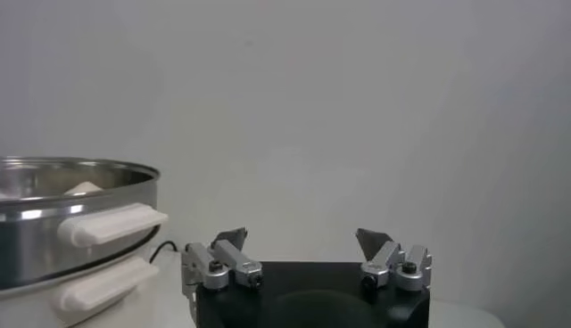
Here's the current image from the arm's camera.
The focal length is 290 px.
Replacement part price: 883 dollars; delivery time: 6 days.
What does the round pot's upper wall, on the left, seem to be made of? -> It seems to be made of shiny metal, probably stainless steel.
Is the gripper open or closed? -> It is open.
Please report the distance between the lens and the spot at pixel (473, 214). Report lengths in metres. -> Its depth is about 0.518 metres.
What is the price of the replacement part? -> The replacement part costs 883 dollars.
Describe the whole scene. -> A robot gripper with two jaws reaches in from the bottom of the view, facing a plain pale wall. On the left is part of a round, stacked cooking pot with pale handles, standing on a light surface with a dark cable behind it.
